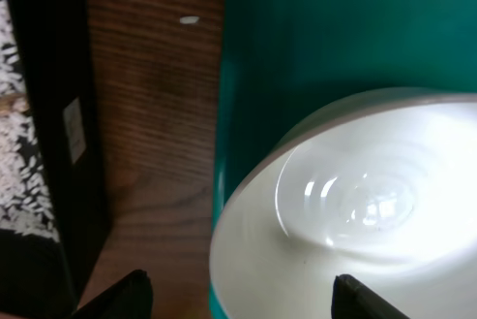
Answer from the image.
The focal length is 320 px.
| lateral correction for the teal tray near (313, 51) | right |
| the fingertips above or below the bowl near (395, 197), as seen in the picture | below |
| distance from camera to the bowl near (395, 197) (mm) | 126 |
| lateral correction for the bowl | right |
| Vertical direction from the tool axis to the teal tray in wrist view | up |
